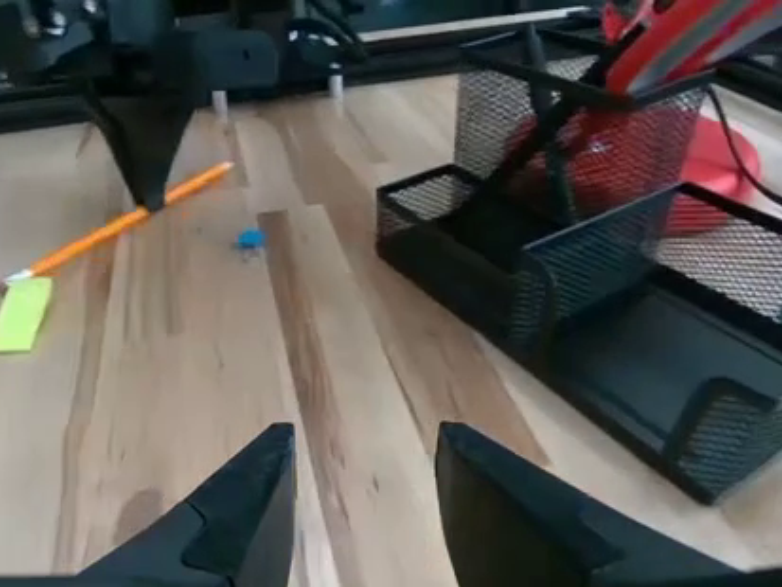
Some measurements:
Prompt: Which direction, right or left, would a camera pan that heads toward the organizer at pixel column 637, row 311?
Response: right

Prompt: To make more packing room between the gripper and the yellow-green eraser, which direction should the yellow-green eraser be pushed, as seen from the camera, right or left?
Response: left

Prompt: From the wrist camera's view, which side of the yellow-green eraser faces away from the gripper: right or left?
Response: left

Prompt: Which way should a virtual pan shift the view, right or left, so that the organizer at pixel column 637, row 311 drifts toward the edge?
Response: left

